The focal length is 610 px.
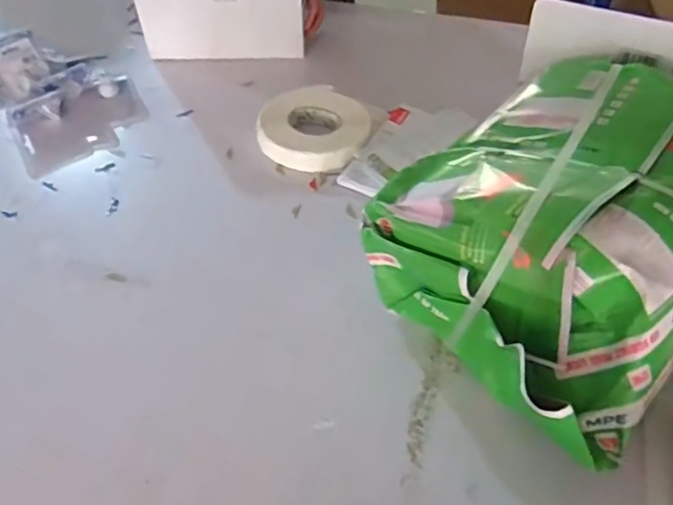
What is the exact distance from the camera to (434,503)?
59.3cm

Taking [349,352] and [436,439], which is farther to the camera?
[349,352]

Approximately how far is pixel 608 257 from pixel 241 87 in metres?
0.745

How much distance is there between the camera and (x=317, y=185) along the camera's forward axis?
910 mm

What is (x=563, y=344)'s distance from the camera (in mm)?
585

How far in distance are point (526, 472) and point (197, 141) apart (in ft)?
2.246

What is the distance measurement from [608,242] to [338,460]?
1.120 ft

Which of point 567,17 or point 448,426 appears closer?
point 448,426

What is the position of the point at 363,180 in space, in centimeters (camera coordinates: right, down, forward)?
(4.0, -10.5, 89.2)

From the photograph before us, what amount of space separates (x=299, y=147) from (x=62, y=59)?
0.548 meters

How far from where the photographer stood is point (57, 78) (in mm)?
1031

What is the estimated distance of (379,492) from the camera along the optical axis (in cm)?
60.0

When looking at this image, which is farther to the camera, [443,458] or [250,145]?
[250,145]

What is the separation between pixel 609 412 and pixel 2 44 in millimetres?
1109

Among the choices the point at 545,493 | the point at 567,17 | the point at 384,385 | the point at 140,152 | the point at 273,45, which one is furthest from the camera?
the point at 273,45

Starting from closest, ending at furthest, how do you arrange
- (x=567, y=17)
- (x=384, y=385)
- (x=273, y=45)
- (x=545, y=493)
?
1. (x=545, y=493)
2. (x=384, y=385)
3. (x=567, y=17)
4. (x=273, y=45)

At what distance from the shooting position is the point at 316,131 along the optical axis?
955mm

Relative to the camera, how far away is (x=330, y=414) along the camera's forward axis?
0.671 metres

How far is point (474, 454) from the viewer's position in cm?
63.1

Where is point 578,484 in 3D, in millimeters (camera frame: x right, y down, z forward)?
(241, 230, 608)

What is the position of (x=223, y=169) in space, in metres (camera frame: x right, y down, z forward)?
(-0.175, -0.128, 0.929)

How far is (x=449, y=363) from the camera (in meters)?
0.697

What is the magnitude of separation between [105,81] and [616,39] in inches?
32.73
